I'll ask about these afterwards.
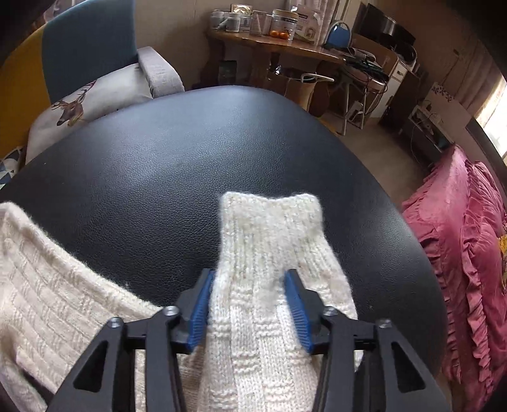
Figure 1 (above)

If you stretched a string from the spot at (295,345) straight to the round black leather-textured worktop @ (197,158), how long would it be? About 6.8 in apart.
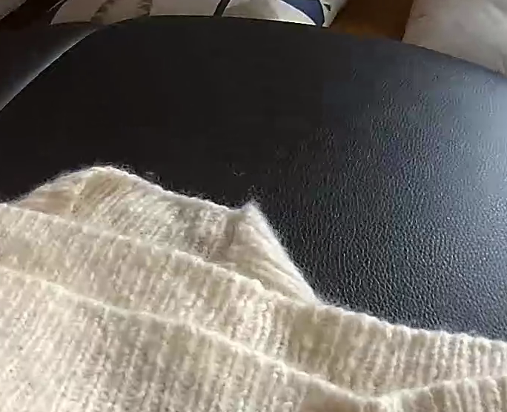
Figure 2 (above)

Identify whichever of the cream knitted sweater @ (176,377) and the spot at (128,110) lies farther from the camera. The spot at (128,110) is more distant.
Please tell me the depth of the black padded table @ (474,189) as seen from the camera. The black padded table @ (474,189) sits about 7.5 in away.
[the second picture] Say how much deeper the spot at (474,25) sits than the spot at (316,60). Around 8.6 in, I think.
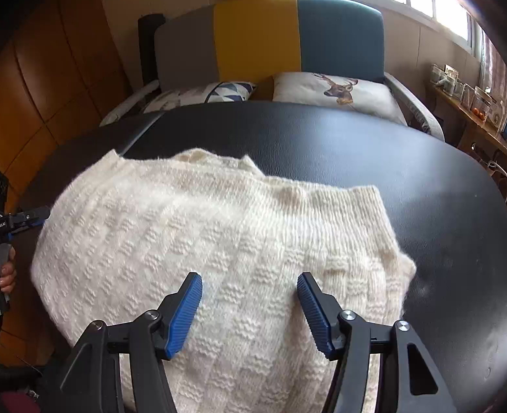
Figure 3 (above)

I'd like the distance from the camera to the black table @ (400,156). Roughly 9.8 in from the viewpoint.
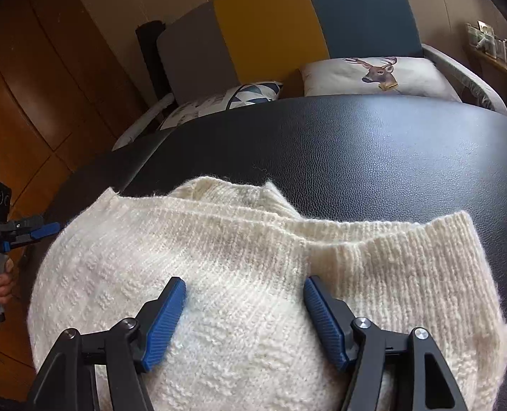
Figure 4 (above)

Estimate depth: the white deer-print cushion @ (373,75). That's 18.3 in.
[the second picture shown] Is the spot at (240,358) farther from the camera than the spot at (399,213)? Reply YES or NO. NO
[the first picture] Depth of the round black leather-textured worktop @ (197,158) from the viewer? Looks like 6.9 in.
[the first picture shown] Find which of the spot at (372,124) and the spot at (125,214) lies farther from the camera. Looks like the spot at (372,124).
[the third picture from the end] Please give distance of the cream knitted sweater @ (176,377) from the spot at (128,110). My estimate is 7.3 in.
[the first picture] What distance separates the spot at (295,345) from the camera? Close to 3.7 in.
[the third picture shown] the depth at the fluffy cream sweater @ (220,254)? I'd estimate 5.3 in.
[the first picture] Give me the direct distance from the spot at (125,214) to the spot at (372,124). Around 78.4 in.
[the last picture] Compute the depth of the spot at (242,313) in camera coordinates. It's about 3.8 in away.
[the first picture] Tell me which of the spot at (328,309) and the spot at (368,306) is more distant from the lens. The spot at (368,306) is more distant.
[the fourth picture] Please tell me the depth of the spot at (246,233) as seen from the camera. Its depth is about 5.2 in.
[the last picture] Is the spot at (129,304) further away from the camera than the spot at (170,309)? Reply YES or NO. YES
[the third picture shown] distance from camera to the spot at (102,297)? It's roughly 4.5 in from the lens.
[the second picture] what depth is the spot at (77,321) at 5.4 in or so.
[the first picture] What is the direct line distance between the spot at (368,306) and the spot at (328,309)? Just about 3.4 in.
